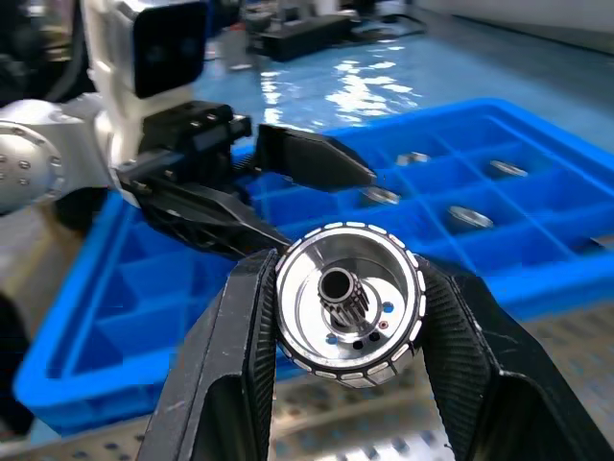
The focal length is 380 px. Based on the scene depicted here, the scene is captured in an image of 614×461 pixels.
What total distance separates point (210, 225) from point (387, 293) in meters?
0.077

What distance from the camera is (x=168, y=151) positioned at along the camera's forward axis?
168 mm

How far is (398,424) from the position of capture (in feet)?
0.598

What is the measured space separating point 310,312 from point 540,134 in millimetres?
259

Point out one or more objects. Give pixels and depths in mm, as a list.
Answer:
- shiny roller [349,304]: 84 mm

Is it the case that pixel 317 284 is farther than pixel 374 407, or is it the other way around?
pixel 374 407

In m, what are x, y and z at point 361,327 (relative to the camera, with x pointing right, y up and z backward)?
(0.014, -0.022, -0.087)

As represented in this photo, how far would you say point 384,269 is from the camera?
93 mm

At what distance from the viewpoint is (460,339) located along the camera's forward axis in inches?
2.74

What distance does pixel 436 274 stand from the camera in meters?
0.082

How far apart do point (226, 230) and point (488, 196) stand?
192 mm

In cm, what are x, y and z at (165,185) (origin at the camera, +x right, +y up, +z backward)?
(-5.7, 1.9, -15.7)

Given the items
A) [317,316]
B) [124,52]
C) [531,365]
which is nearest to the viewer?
[531,365]

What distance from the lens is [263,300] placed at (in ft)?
0.258

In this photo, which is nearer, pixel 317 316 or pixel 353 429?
pixel 317 316

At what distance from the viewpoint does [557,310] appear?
0.550ft

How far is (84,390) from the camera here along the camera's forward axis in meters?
0.160

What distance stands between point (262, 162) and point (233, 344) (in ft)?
0.503
